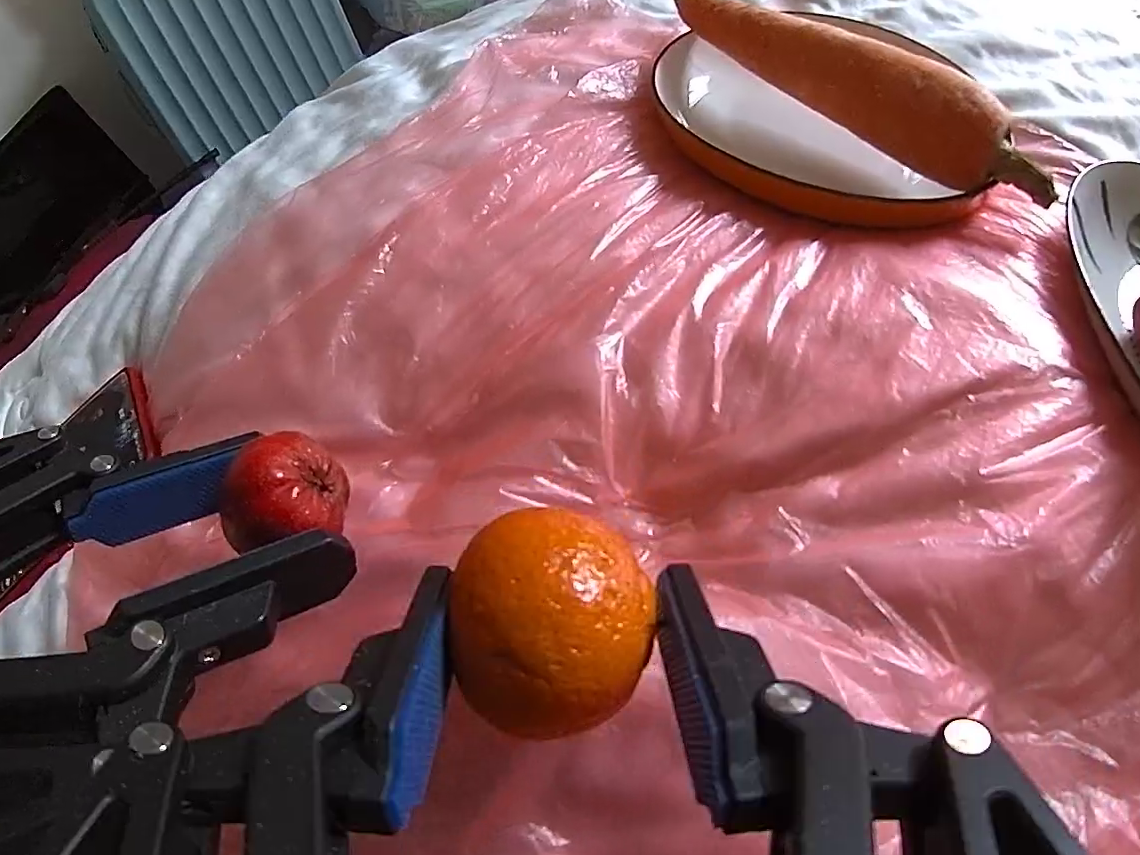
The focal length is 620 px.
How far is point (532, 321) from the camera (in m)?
0.200
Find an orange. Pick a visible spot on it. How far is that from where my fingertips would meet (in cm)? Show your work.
Where the fingertips would meet: at (562, 591), depth ≈ 12.9 cm
Orange: at (550, 610), depth ≈ 9.7 cm
Forward = object depth − fingertip depth = 9.7 − 12.9 = -3.2 cm
Right of the fingertips ≈ -0.2 cm
Down from the fingertips ≈ -0.6 cm
Distance = √(forward² + right² + down²) = √((-3.2)² + (-0.2)² + (-0.6)²) = 3.3 cm
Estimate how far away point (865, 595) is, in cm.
14.2
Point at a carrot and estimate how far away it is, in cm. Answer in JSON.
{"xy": [933, 118], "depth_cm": 18.4}
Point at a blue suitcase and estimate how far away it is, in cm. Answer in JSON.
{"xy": [216, 10], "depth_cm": 86.9}
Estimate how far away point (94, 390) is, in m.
0.259
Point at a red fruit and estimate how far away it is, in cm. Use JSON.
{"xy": [283, 484], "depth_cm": 12.5}
